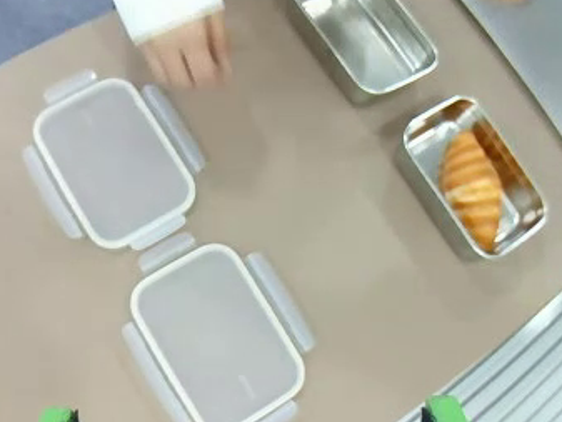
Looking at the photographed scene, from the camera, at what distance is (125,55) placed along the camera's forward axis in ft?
2.295

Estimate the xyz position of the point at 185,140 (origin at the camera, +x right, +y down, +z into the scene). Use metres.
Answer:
(-0.107, -0.080, 0.676)

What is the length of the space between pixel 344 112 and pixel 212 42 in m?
0.213

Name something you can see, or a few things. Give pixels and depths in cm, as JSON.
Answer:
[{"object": "brown table", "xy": [19, 394], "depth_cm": 56.7}]

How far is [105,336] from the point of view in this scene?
0.603 metres

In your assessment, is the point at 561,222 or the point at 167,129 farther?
the point at 561,222

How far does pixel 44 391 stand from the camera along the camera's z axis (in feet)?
1.881

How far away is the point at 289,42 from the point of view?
0.750m

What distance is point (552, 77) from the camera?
2.724 ft

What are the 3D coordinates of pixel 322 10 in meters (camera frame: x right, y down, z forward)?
(0.057, -0.265, 0.772)

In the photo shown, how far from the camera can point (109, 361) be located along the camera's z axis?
59.6 cm

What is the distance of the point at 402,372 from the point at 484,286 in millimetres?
153

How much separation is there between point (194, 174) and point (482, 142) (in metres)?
0.358

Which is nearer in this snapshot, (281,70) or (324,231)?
(324,231)

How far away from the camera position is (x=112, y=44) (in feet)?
2.301

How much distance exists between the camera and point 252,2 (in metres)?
0.758

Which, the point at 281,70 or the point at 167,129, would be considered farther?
the point at 281,70

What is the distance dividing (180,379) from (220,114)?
12.02 inches
